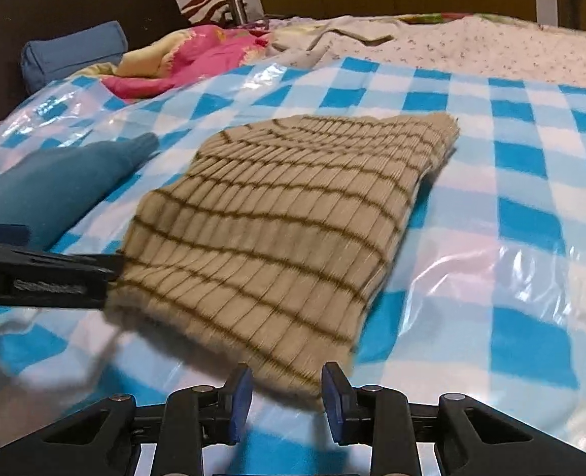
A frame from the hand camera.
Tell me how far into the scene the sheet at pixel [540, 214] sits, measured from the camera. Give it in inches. 9.8 inches
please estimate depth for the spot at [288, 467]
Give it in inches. 5.9 inches
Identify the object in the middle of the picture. It is a folded brown cloth with dark stripes.
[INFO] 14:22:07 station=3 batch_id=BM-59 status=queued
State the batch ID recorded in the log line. The batch ID is BM-59.
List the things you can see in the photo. striped brown cloth, blue and white sheet, black gripper parts, teal padded item, red patterned fabric, pale patterned fabric
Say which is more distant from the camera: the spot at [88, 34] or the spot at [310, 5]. The spot at [310, 5]
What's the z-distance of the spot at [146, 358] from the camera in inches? 8.4 inches
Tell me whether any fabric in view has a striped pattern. Yes, there is fabric with a striped pattern in view.
